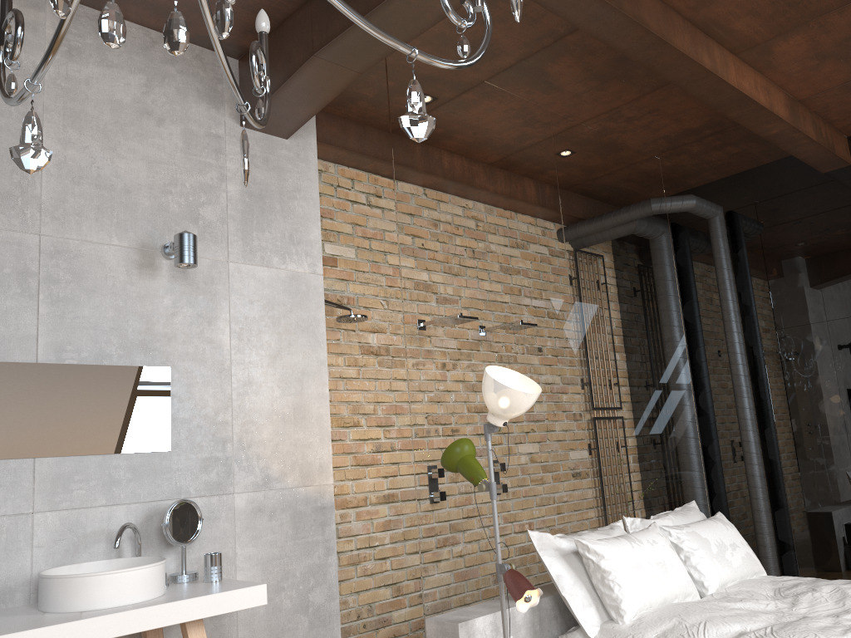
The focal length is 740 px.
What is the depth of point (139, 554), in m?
2.910
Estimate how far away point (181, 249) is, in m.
3.329
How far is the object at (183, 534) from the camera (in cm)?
314.5
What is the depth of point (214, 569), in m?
3.008
